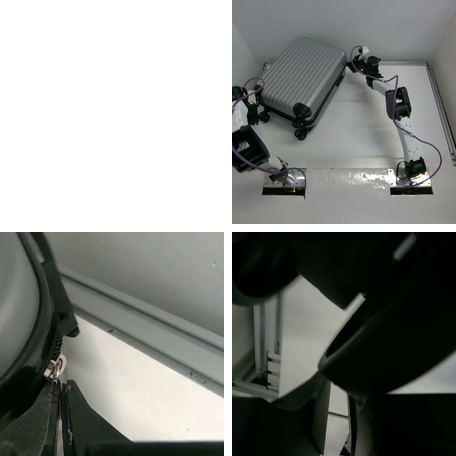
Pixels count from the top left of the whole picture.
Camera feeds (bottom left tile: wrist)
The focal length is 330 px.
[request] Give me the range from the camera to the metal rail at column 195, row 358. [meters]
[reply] 0.283 meters
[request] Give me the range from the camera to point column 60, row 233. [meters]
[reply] 0.376 meters
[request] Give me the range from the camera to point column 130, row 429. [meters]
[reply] 0.245 meters
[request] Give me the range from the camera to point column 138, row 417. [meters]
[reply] 0.250 meters
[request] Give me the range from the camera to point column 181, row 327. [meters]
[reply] 0.309 meters
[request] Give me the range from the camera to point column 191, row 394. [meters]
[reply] 0.257 meters
